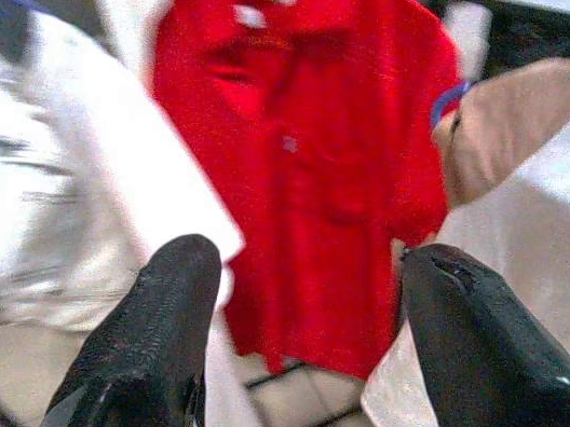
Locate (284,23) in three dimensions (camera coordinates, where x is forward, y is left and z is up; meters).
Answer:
(0.408, 0.001, 0.175)

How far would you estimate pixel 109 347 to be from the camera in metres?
0.062

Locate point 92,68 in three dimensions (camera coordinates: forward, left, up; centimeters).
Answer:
(30.1, 13.3, 10.0)

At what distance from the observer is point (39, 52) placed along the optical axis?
0.299m

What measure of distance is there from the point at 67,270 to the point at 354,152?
0.303 metres

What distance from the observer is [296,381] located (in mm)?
910

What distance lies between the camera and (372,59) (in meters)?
0.411

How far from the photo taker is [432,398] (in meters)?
0.082

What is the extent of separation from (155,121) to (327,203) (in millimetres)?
265

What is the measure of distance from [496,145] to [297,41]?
0.224 metres

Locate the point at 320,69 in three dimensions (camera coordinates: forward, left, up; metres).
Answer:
(0.434, -0.034, 0.141)

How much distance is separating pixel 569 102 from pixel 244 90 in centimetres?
30.9

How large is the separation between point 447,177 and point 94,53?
262 mm

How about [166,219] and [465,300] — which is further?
[166,219]

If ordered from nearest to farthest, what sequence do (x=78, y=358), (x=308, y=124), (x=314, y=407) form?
(x=78, y=358), (x=308, y=124), (x=314, y=407)

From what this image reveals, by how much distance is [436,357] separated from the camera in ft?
0.268

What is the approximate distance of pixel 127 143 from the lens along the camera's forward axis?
31.6 cm

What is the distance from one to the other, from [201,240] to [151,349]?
0.120 ft

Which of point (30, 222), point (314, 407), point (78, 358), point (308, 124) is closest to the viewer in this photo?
point (78, 358)

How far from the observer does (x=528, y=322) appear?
0.067 meters

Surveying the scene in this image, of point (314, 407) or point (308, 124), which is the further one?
point (314, 407)

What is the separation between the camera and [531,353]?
62 millimetres

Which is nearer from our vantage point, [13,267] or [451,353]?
[451,353]
